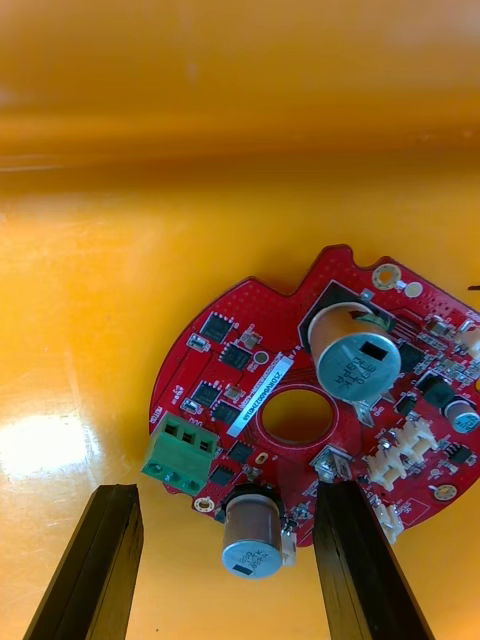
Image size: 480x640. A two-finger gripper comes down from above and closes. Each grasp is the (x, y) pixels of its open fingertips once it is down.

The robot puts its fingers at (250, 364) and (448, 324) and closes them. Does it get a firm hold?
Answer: Yes

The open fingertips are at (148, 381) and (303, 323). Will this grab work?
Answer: No

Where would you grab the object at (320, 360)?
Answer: [[271, 380], [431, 304]]

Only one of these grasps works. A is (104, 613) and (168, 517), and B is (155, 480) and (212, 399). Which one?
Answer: B

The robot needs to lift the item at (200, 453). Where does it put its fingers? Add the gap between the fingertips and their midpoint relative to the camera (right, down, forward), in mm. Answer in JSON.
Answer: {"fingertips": [[122, 418], [238, 467]], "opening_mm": 34, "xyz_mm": [-13, 35, 104]}

